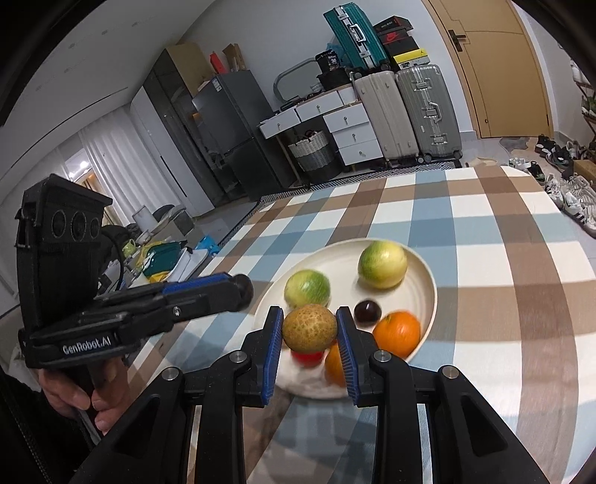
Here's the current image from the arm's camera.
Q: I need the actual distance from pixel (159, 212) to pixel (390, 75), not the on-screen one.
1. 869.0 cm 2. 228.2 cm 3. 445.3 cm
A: 2
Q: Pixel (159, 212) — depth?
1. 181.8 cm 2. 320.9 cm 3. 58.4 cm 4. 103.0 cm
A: 1
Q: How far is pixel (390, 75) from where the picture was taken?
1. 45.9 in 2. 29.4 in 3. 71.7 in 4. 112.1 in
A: 1
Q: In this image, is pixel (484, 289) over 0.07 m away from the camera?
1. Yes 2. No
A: 1
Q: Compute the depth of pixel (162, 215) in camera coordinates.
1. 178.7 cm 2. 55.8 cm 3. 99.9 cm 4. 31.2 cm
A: 1
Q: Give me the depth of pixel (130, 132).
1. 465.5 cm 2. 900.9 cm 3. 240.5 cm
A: 3
